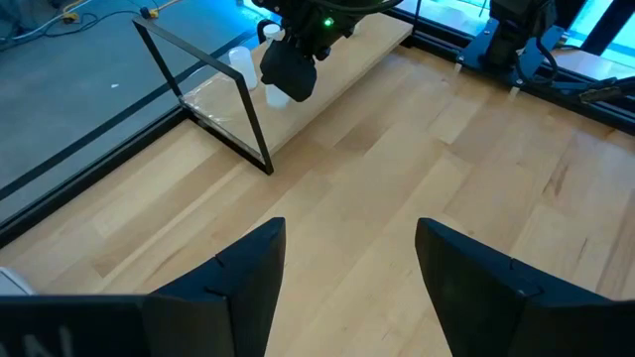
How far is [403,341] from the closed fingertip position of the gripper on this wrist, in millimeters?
296

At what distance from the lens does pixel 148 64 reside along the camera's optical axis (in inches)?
81.15

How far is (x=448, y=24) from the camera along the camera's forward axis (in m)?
0.656

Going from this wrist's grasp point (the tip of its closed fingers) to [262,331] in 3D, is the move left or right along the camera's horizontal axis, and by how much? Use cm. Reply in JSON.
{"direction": "left", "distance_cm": 2.6}

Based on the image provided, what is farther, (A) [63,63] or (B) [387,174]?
(A) [63,63]

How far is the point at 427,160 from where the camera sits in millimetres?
485

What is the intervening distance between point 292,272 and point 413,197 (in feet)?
0.638

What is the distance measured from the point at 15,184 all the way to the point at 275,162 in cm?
178.4

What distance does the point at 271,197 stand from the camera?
0.459m

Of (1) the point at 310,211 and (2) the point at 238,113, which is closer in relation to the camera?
(1) the point at 310,211

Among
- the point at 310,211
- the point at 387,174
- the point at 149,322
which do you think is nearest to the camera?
the point at 149,322

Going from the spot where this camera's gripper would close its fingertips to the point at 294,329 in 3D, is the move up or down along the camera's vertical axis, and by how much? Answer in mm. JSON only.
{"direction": "down", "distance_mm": 148}

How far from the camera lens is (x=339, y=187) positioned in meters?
0.464

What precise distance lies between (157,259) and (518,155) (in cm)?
53.5

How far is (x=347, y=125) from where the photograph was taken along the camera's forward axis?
531 millimetres

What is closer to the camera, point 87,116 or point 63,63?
point 87,116

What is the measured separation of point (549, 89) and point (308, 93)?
43.4 cm

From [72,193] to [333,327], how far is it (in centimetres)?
42.2

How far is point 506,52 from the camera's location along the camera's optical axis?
0.540 meters

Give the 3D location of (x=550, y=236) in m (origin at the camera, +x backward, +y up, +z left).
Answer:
(-0.408, -0.071, -0.295)

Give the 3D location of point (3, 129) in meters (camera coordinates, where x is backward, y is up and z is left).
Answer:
(-1.784, 0.292, 1.779)

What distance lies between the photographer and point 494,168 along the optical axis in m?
0.472

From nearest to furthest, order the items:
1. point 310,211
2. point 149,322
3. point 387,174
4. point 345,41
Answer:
point 149,322
point 310,211
point 387,174
point 345,41

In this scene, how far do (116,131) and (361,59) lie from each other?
1.671m

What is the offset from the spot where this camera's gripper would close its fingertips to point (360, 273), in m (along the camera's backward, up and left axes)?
(-0.283, -0.093, -0.039)

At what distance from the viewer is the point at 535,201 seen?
0.438 meters

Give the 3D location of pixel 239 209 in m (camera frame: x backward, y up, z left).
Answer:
(-0.451, -0.040, 0.114)
